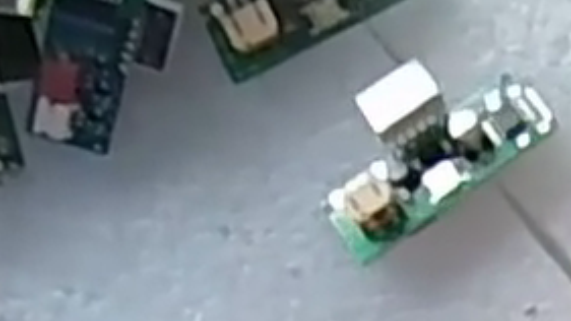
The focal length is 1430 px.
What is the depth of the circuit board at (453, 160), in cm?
23.4
